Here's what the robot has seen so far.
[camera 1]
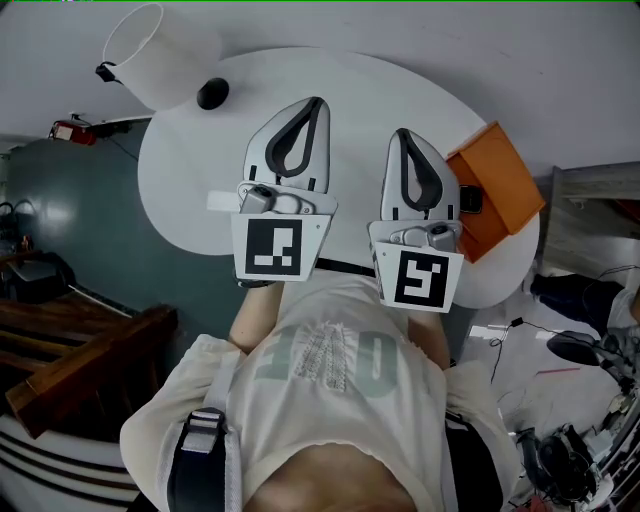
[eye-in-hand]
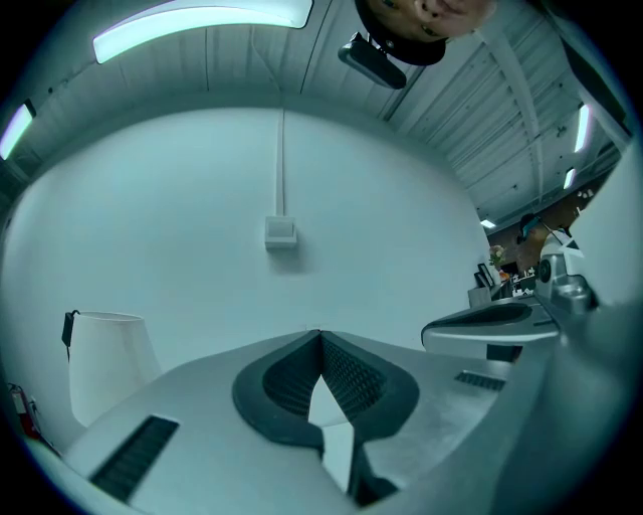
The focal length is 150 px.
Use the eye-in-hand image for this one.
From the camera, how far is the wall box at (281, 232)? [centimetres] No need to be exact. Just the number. 40
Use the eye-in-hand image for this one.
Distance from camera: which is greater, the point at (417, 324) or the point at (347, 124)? point at (347, 124)
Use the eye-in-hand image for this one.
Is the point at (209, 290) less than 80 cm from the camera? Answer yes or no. Yes.
